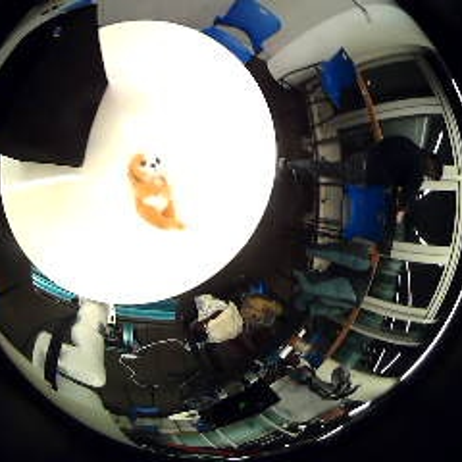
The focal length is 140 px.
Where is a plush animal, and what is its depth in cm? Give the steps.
Position in the image: (154, 203)
Endpoints: (135, 200), (169, 187)
Size in the image = √((169 - 135)² + (200 - 187)²) = 36 px
True size ≈ 8.7 cm
Depth = focal length × true size / size in the image = 140 × 8.7 / 36 = 33.8 cm
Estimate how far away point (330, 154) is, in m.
1.87
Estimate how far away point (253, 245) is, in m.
1.43
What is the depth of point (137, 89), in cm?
34.1
